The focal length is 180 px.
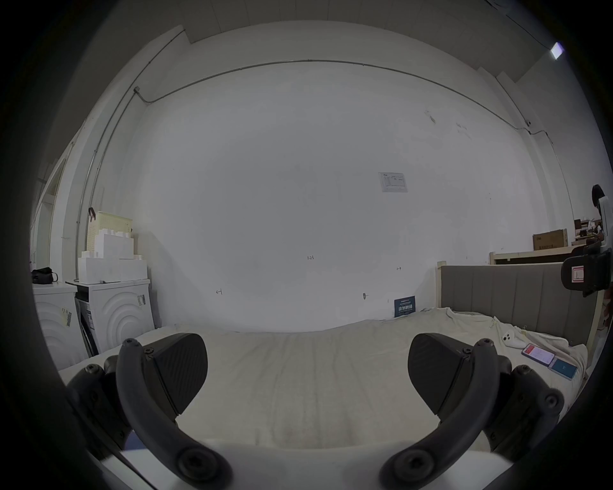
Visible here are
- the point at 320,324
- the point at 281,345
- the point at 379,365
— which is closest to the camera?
the point at 379,365

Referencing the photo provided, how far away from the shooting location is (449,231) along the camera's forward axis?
1182 mm

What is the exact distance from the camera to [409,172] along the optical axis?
1223mm

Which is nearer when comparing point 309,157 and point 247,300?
point 247,300

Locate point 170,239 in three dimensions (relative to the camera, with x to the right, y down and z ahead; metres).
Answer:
(-1.071, -0.045, 1.151)

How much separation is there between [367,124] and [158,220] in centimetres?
192.6

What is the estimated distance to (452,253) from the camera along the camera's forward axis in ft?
3.820

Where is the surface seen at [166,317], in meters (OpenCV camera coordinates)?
(-1.133, 0.582, 1.093)

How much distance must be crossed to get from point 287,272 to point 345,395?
81.2 cm

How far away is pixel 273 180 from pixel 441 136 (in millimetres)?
1723

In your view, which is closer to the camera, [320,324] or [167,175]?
[320,324]

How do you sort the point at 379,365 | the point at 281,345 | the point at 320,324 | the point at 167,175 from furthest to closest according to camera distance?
the point at 167,175
the point at 320,324
the point at 281,345
the point at 379,365

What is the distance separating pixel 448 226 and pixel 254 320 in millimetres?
1647

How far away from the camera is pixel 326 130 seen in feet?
4.061

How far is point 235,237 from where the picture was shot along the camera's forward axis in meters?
1.155

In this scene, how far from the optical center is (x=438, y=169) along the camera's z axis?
123.3 cm

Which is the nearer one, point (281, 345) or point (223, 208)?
point (281, 345)

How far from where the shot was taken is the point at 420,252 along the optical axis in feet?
3.819

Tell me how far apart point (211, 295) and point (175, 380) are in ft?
4.142

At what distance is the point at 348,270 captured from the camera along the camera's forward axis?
114.7 cm

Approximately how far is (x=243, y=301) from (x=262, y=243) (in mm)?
408

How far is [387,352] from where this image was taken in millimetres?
638

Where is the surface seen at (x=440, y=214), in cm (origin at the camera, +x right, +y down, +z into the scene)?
(107.8, -24.9, 119.4)
